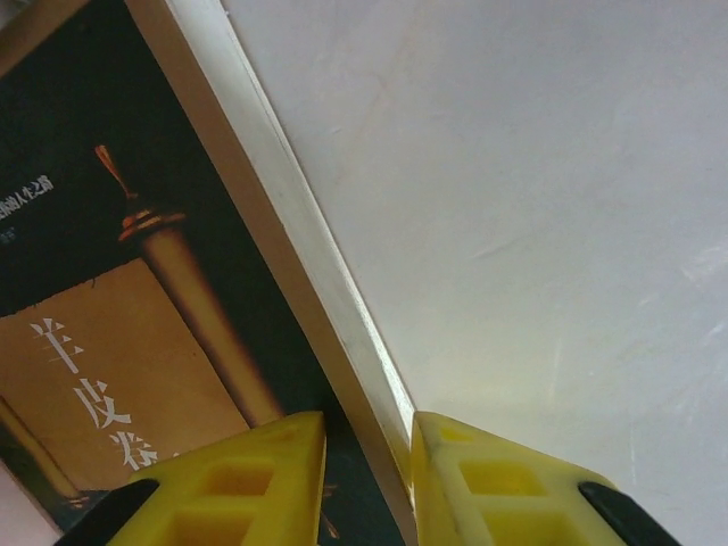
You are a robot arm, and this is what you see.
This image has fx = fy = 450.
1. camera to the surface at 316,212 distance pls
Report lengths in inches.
The camera is 3.4 inches from the surface at 316,212.
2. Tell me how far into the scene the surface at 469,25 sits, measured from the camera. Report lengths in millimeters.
66 millimeters or so.
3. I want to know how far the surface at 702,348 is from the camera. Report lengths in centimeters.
Estimated at 7.5 centimeters.
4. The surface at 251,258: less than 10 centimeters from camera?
Yes
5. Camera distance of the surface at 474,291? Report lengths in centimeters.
It's about 8.3 centimeters away.
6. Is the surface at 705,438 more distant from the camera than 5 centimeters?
Yes
